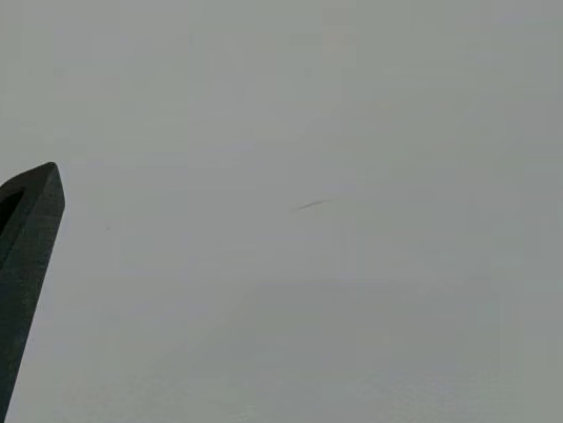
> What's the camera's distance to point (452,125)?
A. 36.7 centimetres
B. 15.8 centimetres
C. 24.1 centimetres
A. 36.7 centimetres
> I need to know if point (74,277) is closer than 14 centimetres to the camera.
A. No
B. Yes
A. No
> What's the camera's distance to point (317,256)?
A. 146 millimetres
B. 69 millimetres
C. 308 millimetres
C. 308 millimetres
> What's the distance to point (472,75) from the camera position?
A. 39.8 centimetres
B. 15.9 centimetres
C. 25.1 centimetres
A. 39.8 centimetres
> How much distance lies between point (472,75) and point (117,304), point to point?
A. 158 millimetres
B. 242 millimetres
B. 242 millimetres
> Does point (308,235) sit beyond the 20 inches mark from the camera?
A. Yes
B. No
B. No
